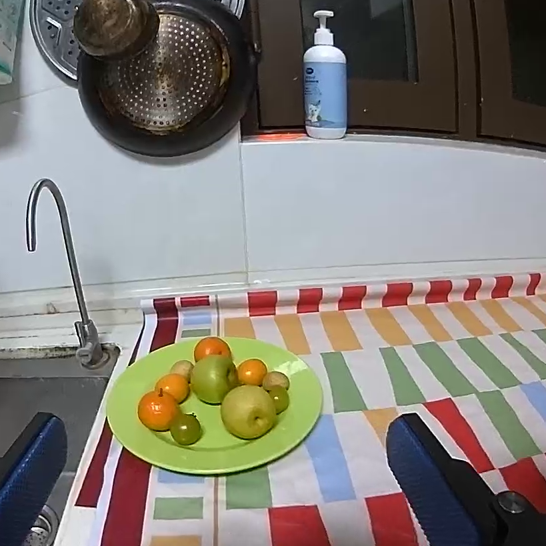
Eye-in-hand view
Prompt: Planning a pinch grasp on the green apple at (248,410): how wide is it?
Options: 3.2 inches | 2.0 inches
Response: 2.0 inches

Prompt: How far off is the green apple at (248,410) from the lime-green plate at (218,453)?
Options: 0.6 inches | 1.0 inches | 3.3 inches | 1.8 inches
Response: 1.8 inches

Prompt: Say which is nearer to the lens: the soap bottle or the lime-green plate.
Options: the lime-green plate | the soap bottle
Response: the lime-green plate

